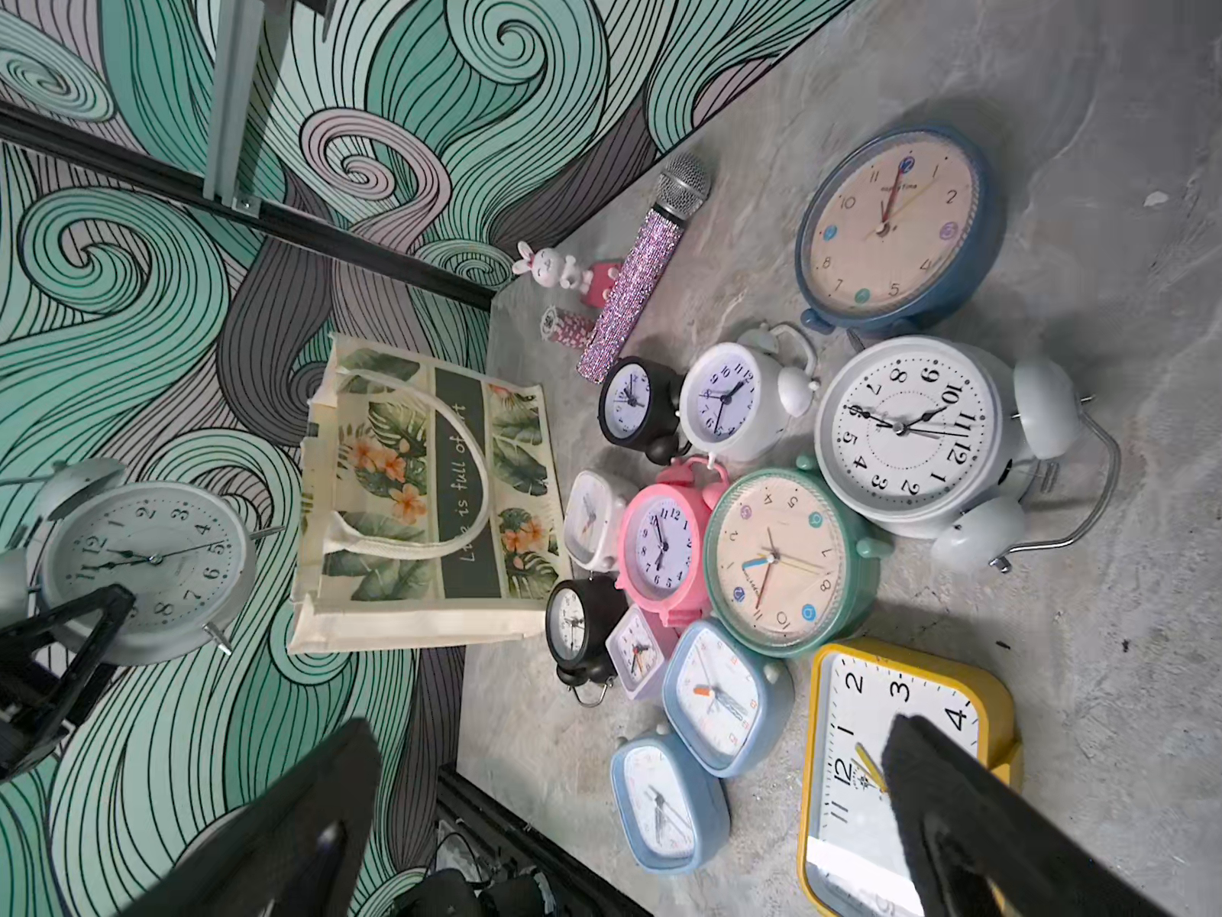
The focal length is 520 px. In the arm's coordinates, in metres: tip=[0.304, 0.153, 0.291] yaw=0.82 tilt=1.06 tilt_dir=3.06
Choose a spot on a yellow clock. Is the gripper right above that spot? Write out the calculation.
Yellow clock: pixel (860, 698)
Going straight down, the gripper lands at: (1023, 664)
Gap right in the image ≈ -0.082 m
Gap up in the image ≈ -0.022 m
Image right, in the arm's axes = (cos(yaw), sin(yaw)) = (cos(0.82), sin(0.82)) = (0.682, 0.731)
Image up, in the arm's axes = (-sin(yaw), cos(yaw)) = (-0.731, 0.682)
Move = gap right × image right + gap up × image up = -0.082 × (0.682, 0.731) + (-0.022) × (-0.731, 0.682) = (-0.040, -0.075) m
Goal = tip + move = (0.304, 0.153) + (-0.040, -0.075) = (0.264, 0.078) m
Length of the move = √((-0.040)² + (-0.075)²) = 0.085 m
Lined up (within 0.02 m)? 0.085 ≥ 0.02, so no
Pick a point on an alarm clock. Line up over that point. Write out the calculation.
Alarm clock: pixel (146, 556)
Going straight down, the gripper lands at: (1023, 664)
Gap right in the image ≈ -0.387 m
Gap up in the image ≈ 0.055 m
Image right, in the arm's axes = (cos(yaw), sin(yaw)) = (cos(0.82), sin(0.82)) = (0.682, 0.731)
Image up, in the arm's axes = (-sin(yaw), cos(yaw)) = (-0.731, 0.682)
Move = gap right × image right + gap up × image up = -0.387 × (0.682, 0.731) + 0.055 × (-0.731, 0.682) = (-0.304, -0.245) m
Goal = tip + move = (0.304, 0.153) + (-0.304, -0.245) = (0.000, -0.092) m
Length of the move = √((-0.304)² + (-0.245)²) = 0.390 m
Lined up before moving (within 0.02 m)? 0.390 ≥ 0.02, so no
